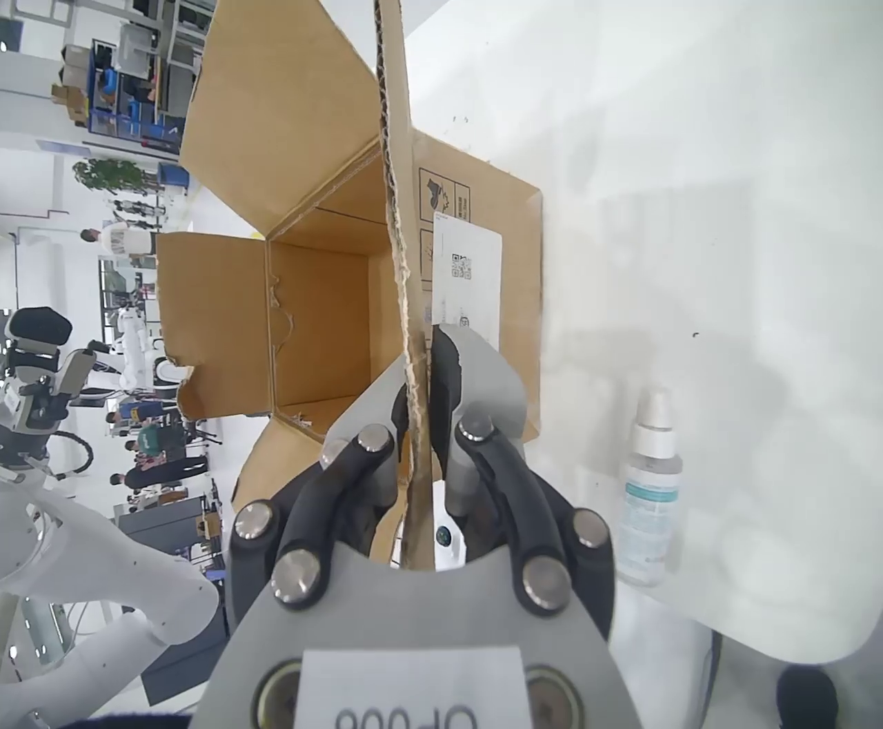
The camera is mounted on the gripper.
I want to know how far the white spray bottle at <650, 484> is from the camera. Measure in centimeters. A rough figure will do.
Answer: 22 cm.
